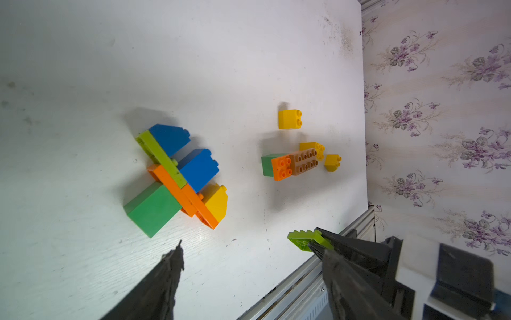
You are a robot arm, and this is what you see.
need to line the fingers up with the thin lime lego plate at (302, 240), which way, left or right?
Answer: Right.
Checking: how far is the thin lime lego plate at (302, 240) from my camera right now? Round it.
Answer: 10 inches.
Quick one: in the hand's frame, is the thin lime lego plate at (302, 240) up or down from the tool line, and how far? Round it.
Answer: Down: 5 inches.
